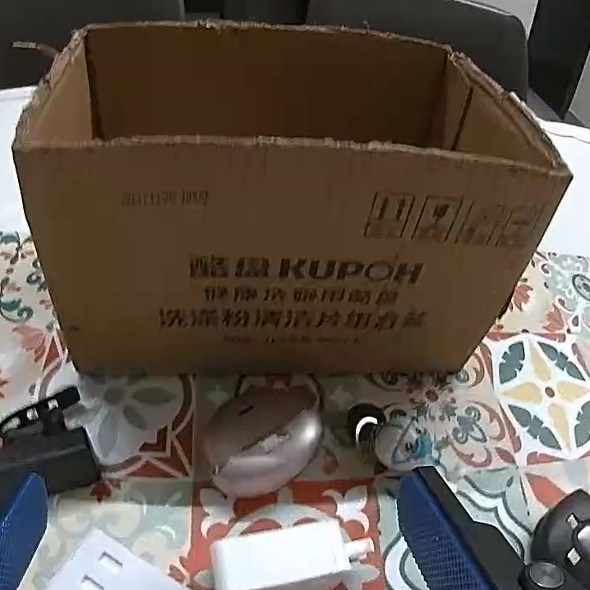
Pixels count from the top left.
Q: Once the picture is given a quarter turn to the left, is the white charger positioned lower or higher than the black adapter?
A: higher
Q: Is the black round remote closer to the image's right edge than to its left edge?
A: yes
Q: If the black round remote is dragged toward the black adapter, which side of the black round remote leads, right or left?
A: left
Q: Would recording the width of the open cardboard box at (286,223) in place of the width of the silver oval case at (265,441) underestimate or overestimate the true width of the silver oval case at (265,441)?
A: overestimate
